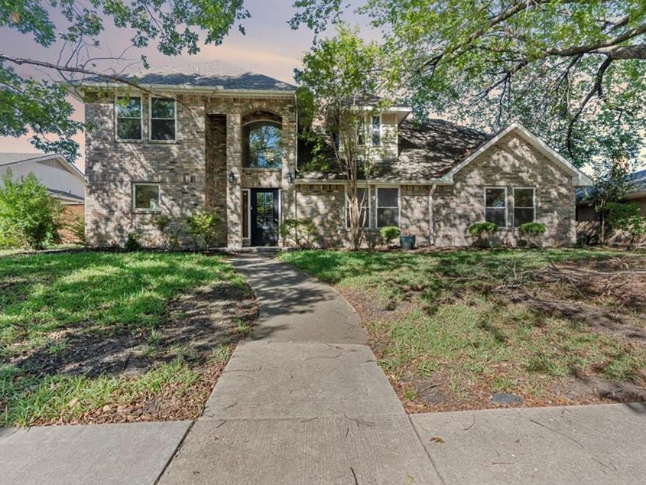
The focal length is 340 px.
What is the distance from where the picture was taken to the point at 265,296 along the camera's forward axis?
18.9ft

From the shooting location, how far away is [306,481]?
1818 mm

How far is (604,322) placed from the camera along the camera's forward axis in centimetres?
409

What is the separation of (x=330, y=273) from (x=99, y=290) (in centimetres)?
410

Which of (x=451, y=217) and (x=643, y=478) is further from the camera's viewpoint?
(x=451, y=217)

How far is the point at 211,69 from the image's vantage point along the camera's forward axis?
14932mm

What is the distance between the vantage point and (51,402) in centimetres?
263

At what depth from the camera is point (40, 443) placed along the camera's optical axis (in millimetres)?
2208

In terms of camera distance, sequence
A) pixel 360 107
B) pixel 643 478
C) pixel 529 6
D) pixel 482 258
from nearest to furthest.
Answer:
1. pixel 643 478
2. pixel 529 6
3. pixel 482 258
4. pixel 360 107

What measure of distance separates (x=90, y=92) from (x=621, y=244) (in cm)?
2104

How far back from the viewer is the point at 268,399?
2.68 metres

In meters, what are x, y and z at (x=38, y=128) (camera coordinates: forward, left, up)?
(10.25, 8.19, 3.26)

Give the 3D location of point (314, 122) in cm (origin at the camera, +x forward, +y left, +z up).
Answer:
(1346, 31, 469)

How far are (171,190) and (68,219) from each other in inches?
151

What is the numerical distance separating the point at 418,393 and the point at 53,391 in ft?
9.61

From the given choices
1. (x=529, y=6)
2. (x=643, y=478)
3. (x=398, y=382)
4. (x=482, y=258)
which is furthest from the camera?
(x=482, y=258)

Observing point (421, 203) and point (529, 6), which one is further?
point (421, 203)

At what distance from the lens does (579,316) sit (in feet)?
14.1

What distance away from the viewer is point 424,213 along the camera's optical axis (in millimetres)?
13373

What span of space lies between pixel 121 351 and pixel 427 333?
332cm

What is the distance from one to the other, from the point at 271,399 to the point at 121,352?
6.03 feet

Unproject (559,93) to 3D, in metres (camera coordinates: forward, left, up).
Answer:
(11.82, -8.35, 5.22)

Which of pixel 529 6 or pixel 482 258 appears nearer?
pixel 529 6
